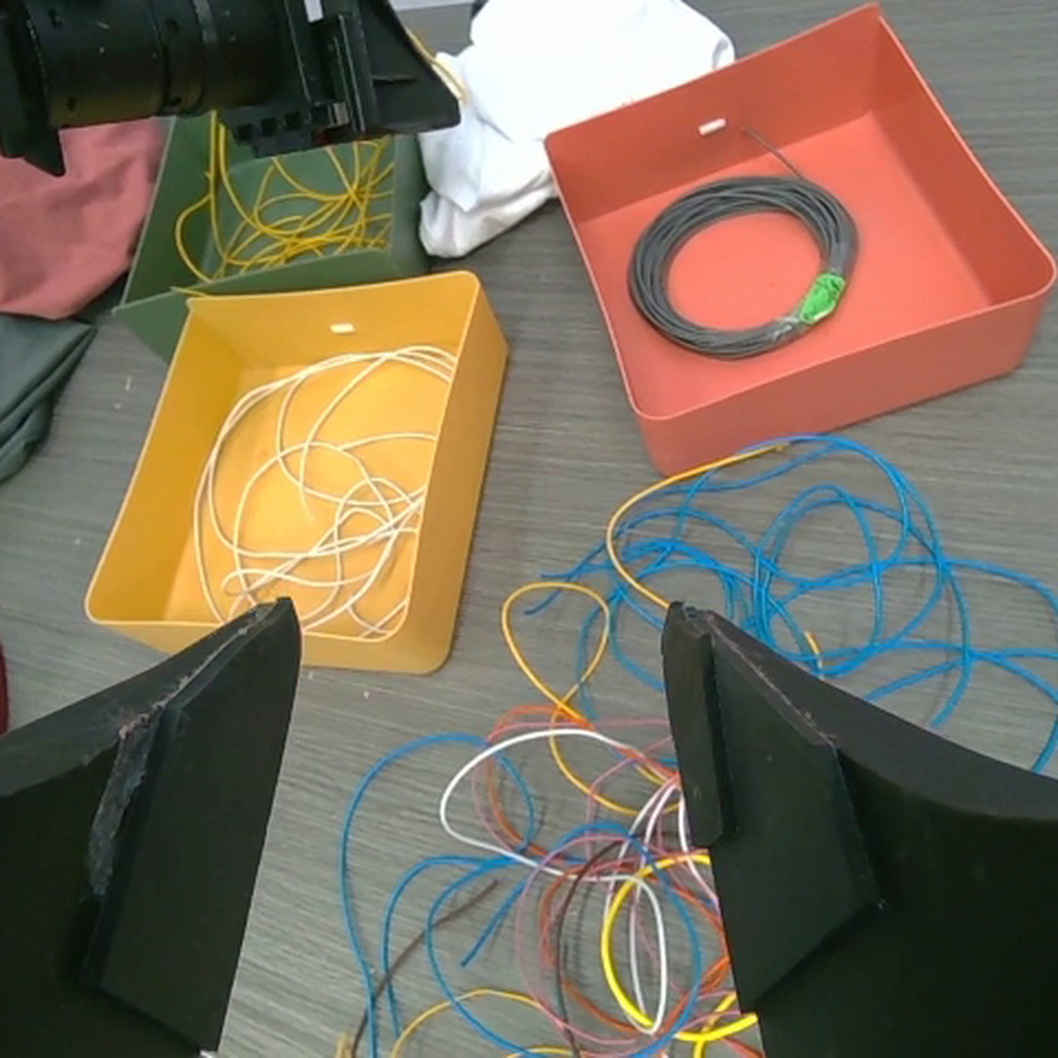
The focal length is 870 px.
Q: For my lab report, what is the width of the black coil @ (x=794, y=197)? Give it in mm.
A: 119 millimetres
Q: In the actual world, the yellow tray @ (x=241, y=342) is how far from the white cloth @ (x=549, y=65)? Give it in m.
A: 0.244 metres
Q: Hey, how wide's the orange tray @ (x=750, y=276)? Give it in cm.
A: 19.4 centimetres
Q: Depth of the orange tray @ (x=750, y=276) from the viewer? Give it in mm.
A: 464 millimetres
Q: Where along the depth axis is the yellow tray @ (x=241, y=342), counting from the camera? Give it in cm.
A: 52.7 centimetres
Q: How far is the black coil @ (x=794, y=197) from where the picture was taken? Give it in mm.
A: 468 millimetres
